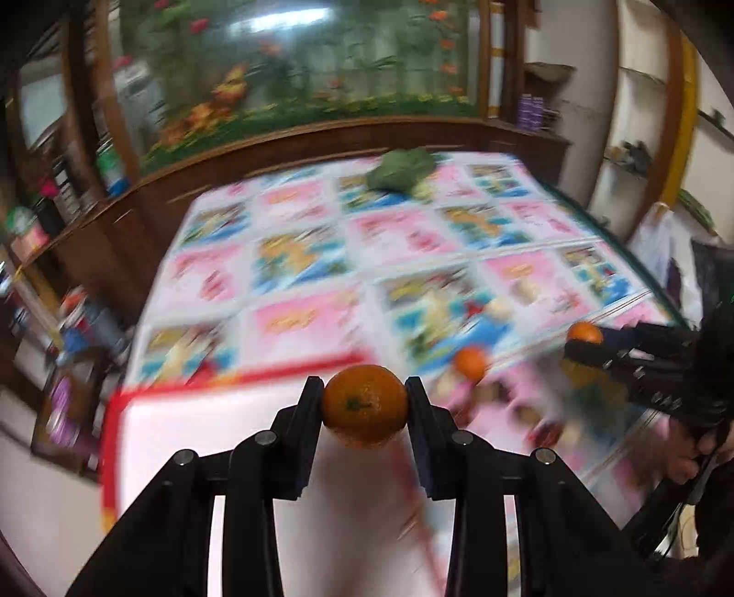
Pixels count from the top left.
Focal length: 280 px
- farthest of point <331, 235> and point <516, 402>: point <331, 235>
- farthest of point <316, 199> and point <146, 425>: point <316, 199>
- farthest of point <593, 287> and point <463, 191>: point <463, 191>
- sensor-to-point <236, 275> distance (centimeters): 35.1
